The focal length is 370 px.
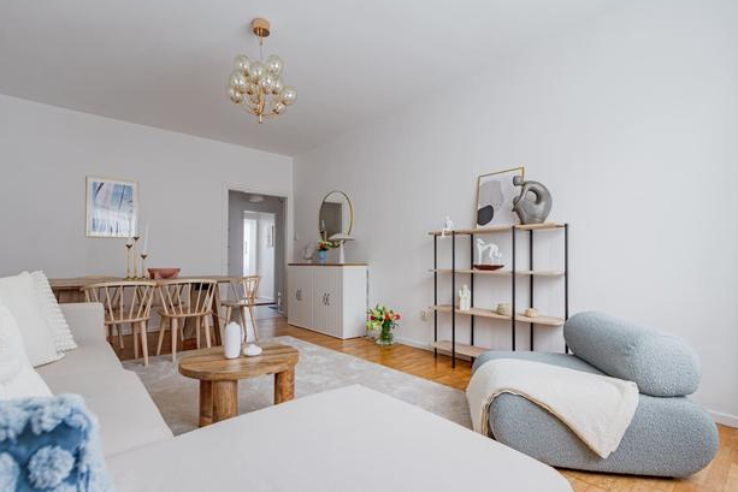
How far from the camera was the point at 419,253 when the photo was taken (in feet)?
13.4

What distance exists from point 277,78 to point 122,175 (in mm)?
3176

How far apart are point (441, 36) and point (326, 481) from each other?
3170 mm

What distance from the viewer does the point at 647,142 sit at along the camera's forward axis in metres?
2.48

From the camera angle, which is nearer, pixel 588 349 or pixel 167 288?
pixel 588 349

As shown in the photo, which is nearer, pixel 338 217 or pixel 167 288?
pixel 167 288

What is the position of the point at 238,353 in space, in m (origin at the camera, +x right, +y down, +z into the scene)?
(-0.70, 0.58, 2.04)

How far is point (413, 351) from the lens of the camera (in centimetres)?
385

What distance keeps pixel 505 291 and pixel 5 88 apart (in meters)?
5.36

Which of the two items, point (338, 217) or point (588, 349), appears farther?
point (338, 217)

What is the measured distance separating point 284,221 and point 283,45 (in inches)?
141

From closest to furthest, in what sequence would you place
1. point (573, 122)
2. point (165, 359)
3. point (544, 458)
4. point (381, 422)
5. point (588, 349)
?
point (381, 422)
point (544, 458)
point (588, 349)
point (573, 122)
point (165, 359)

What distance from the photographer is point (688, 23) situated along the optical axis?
92.1 inches

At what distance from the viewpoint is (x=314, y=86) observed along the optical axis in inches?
151

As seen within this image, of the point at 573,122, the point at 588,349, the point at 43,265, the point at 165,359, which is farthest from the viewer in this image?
the point at 43,265

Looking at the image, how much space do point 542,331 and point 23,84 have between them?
543 cm

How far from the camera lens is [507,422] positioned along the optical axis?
170 centimetres

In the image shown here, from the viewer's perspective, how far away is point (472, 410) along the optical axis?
6.50ft

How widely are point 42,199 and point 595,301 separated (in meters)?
5.62

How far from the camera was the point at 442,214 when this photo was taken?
3.84m

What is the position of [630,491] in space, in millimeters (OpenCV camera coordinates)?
(1100, 1033, 1556)

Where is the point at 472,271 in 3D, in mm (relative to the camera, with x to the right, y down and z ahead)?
(895, 219, 3209)

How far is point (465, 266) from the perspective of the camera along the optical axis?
3634mm
